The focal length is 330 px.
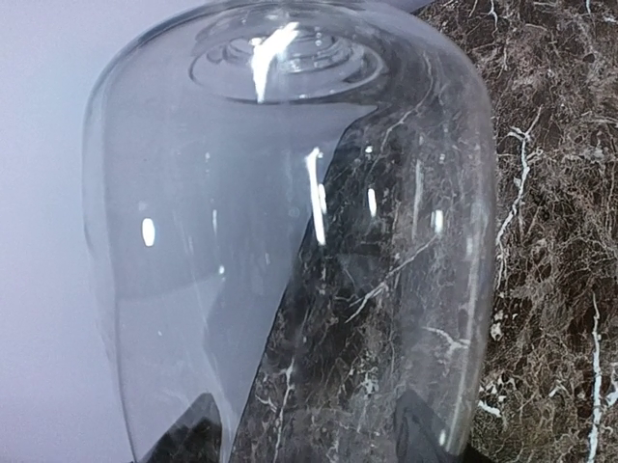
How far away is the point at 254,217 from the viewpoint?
54.8 cm

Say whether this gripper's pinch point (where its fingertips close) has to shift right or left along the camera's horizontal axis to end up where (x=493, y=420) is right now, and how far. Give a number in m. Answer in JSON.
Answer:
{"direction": "right", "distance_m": 0.168}

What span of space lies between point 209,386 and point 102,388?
0.19 meters

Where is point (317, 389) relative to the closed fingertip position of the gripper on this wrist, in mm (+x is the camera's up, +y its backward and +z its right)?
(-207, -416, 24)

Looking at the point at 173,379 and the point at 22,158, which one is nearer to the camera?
the point at 22,158

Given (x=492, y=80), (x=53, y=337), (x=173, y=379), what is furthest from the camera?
(x=173, y=379)

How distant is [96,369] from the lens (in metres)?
0.43

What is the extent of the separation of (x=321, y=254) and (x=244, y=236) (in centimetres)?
13.0

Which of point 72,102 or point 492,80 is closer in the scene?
point 492,80

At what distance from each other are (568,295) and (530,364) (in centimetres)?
6.7

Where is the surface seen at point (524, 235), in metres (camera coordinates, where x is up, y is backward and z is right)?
(-0.004, -0.272, 0.217)

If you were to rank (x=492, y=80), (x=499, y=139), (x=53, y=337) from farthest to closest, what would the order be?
(x=53, y=337)
(x=492, y=80)
(x=499, y=139)

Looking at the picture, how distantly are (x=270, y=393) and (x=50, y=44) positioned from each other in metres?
0.69

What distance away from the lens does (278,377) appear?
52.6 cm

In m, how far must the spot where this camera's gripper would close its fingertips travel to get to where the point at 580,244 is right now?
0.28

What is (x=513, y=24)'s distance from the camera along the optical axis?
352 millimetres

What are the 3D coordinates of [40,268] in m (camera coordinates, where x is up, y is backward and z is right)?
(-0.055, -0.385, -0.388)

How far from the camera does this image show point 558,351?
207 mm

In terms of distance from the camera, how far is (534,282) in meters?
0.25

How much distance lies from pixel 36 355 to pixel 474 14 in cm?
90.1

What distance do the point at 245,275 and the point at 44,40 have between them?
53.3cm

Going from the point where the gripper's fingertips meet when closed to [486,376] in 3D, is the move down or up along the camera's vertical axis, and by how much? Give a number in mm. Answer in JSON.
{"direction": "down", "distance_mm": 79}

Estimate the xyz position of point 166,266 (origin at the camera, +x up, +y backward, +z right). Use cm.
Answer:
(-6.2, -55.6, -23.9)

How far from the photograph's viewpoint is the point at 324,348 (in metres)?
0.52

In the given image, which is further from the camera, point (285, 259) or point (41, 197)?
point (285, 259)

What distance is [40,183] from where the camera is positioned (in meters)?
0.38

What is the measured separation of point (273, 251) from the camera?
54.8 cm
